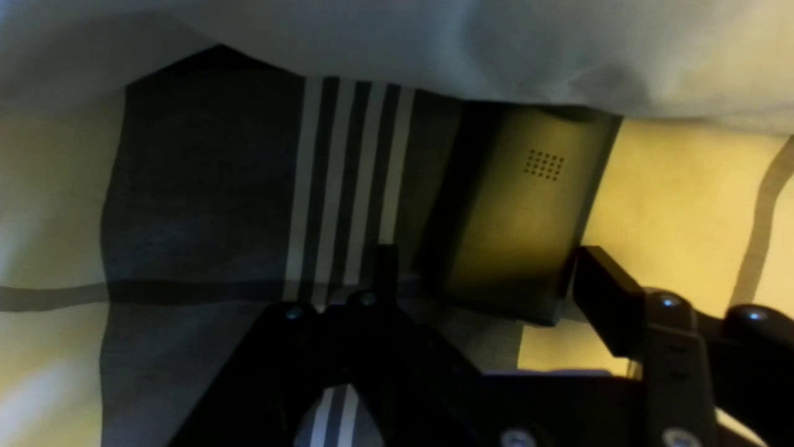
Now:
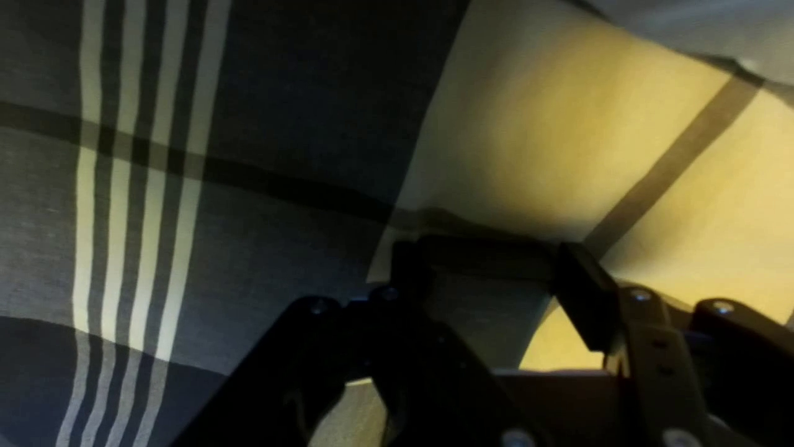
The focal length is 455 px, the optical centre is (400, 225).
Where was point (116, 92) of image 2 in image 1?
[314, 264]
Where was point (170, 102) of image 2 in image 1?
[356, 262]
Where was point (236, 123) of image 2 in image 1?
[409, 269]
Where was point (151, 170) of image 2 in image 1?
hidden
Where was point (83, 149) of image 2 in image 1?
hidden
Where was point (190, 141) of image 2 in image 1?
hidden
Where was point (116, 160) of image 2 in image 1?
hidden
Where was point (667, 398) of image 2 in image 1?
on the gripper
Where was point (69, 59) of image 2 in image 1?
[278, 246]
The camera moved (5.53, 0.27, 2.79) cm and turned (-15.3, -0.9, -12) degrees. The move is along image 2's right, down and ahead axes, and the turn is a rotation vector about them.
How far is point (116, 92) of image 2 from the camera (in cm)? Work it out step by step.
Same point in image 1: (314, 264)
Lens distortion: small
With the camera's turn undone = (314, 264) rotated by (15.3, 0.9, 12) degrees = (326, 124)
Disparity in x = 326 - 116 = 210 px
Pixels from centre = 326 - 400 = -74 px
Depth = (focal length · move right - pixels from centre · move ahead) / disparity = (455 · 5.53 - (-74) · 2.79) / 210 = (2516.15 - (-206.46)) / 210 = 2722.61 / 210 = 13.0 cm
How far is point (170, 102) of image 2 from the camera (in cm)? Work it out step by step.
Same point in image 1: (356, 262)
Lens distortion: small
With the camera's turn undone = (356, 262) rotated by (15.3, 0.9, 12) degrees = (369, 131)
Disparity in x = 369 - 170 = 199 px
Pixels from centre = 369 - 400 = -31 px
Depth = (focal length · move right - pixels from centre · move ahead) / disparity = (455 · 5.53 - (-31) · 2.79) / 199 = (2516.15 - (-86.49)) / 199 = 2602.64 / 199 = 13.1 cm
